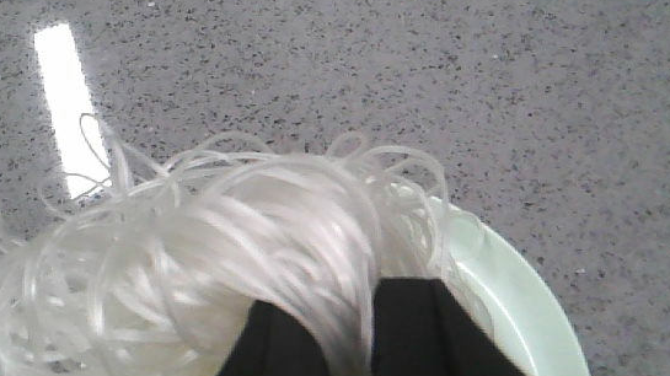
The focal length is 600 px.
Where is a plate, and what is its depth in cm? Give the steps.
Position in the image: (534, 332)
Opposite edges: (494, 331), (556, 300)
Size in the image = √((556 - 494)² + (331 - 300)²) = 69 px
Physical size ≈ 2.8 cm
Distance from the camera = focal length · physical size / size in the image = 600 · 2.8 / 69 = 24.3 cm
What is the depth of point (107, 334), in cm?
13.2
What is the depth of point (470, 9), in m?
0.356
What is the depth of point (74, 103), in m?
0.331
